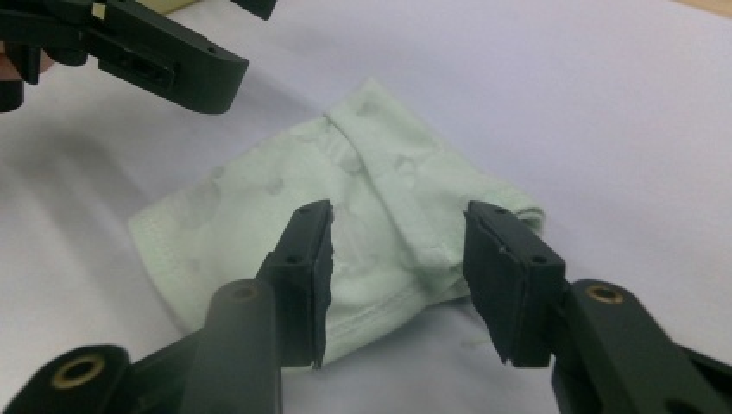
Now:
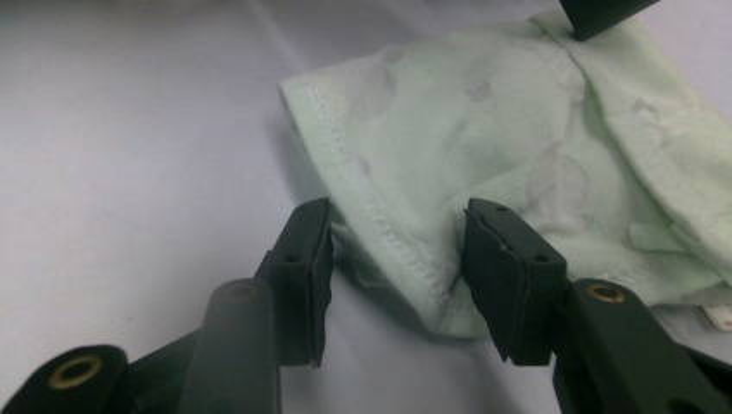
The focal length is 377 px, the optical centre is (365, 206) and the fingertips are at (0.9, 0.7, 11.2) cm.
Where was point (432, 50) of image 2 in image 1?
[245, 161]
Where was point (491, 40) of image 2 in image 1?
[287, 141]
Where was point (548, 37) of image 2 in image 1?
[332, 126]
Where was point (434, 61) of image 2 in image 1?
[246, 169]
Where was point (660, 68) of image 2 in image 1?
[413, 127]
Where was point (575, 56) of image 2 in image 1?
[350, 136]
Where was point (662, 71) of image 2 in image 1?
[415, 129]
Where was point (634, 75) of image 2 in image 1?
[396, 137]
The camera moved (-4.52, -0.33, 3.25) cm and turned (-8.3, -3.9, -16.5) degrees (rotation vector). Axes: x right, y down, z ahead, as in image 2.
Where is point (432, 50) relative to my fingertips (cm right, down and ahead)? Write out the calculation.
In image 1: (245, 161)
Lens distortion: small
Without the rotation = (245, 161) rotated by (8.3, 3.9, 16.5) degrees = (295, 77)
Disparity in x = 295 − 432 = -137 px
Pixels from centre = 295 − 365 = -70 px
Depth = (focal length × move right − pixels from centre × move ahead) / disparity = (377 × (-4.52) − (-70) × 3.25) / (-137) = (-1704.04 − (-227.5)) / (-137) = -1476.54 / (-137) = 10.8 cm
Right of the camera = (x − centre x) × depth / focal length = (432 − 365) × 10.8 / 377 = 1.9 cm
Down from the camera = (y − centre y) × depth / focal length = (50 − 206) × 10.8 / 377 = -4.5 cm
Offset = (right, down, depth) − fingertips = (1.9, -4.5, 10.8) − (0.9, 0.7, 11.2) = (1.0, -5.2, -0.4) cm
Is that point where the fingertips would close? no
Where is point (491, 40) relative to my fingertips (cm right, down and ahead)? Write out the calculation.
In image 1: (287, 141)
Lens distortion: small
Without the rotation = (287, 141) rotated by (8.3, 3.9, 16.5) degrees = (341, 68)
Disparity in x = 341 − 491 = -150 px
Pixels from centre = 341 − 365 = -24 px
Depth = (focal length × move right − pixels from centre × move ahead) / disparity = (377 × (-4.52) − (-24) × 3.25) / (-150) = (-1704.04 − (-78)) / (-150) = -1626.04 / (-150) = 10.8 cm
Right of the camera = (x − centre x) × depth / focal length = (491 − 365) × 10.8 / 377 = 3.6 cm
Down from the camera = (y − centre y) × depth / focal length = (40 − 206) × 10.8 / 377 = -4.8 cm
Offset = (right, down, depth) − fingertips = (3.6, -4.8, 10.8) − (0.9, 0.7, 11.2) = (2.7, -5.5, -0.4) cm
Is that point where the fingertips would close? no
